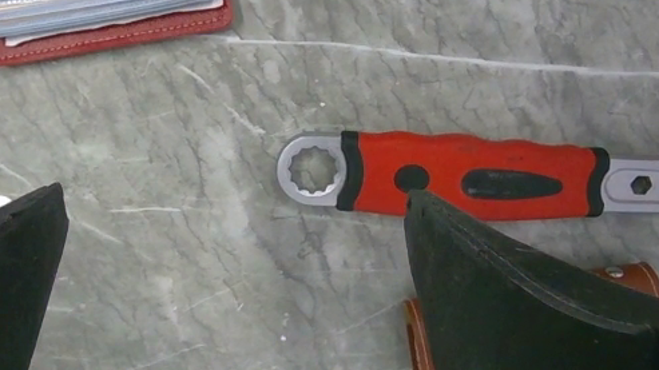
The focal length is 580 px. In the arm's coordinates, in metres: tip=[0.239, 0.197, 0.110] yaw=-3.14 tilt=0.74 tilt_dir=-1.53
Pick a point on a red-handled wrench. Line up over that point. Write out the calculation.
Red-handled wrench: at (479, 178)
Where the gripper would land: (249, 142)
Offset right in the image ≈ 0.093 m
Offset up in the image ≈ -0.012 m
Image right, in the arm's axes = (cos(yaw), sin(yaw)) = (cos(-3.14), sin(-3.14)) = (-1.000, -0.002)
Image up, in the arm's axes = (-sin(yaw), cos(yaw)) = (0.002, -1.000)
Move = offset right × image right + offset up × image up = 0.093 × (-1.000, -0.002) + (-0.012) × (0.002, -1.000) = (-0.093, 0.012) m
New position = tip + move = (0.239, 0.197) + (-0.093, 0.012) = (0.146, 0.209) m
Length of the move = √((-0.093)² + 0.012²) = 0.094 m
Lined up before moving (within 0.02 m)? 0.094 ≥ 0.02, so no
